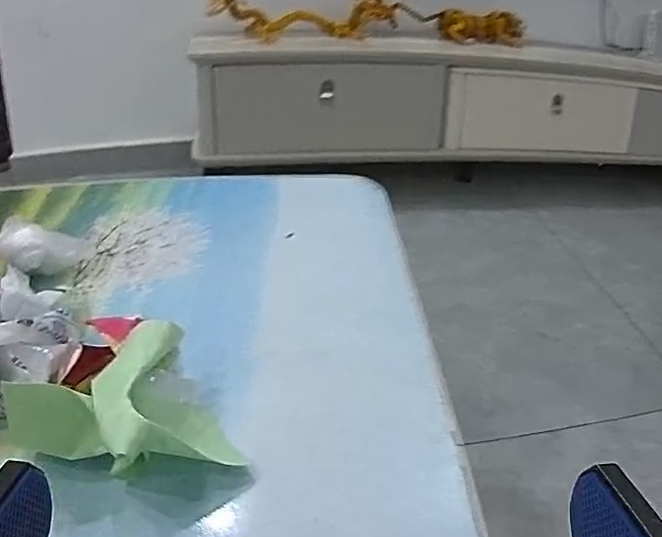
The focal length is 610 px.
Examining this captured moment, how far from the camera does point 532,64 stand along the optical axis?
4.895 feet

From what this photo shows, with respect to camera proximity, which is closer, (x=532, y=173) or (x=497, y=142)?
(x=497, y=142)

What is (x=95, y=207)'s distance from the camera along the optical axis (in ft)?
1.54

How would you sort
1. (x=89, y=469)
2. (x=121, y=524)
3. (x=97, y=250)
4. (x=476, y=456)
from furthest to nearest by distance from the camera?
(x=476, y=456)
(x=97, y=250)
(x=89, y=469)
(x=121, y=524)

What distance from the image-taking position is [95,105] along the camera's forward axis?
1.67 metres

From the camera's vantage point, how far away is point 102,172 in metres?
1.75

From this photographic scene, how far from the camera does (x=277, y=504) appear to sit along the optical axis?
23.4cm

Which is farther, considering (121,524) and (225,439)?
(225,439)

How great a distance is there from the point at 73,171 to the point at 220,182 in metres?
1.42

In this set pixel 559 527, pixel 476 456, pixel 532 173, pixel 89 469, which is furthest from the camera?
pixel 532 173

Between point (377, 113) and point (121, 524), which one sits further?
point (377, 113)

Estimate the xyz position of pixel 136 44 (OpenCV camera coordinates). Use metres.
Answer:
(-0.547, -0.638, 1.591)

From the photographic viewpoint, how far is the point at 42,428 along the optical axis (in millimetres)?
228

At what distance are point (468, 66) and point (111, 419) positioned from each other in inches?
56.97

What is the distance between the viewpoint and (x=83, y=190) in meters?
0.50

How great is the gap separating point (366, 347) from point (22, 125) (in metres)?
1.71

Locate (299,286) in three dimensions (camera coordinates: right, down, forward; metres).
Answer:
(-0.019, 0.011, 0.374)

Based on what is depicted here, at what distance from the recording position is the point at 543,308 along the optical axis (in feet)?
3.94

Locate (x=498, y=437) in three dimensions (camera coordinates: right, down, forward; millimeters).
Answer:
(256, 256, 883)

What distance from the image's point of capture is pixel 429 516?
22.9 centimetres

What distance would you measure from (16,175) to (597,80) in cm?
174.8

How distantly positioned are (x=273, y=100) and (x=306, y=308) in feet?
3.86

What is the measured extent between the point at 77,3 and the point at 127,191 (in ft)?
4.36
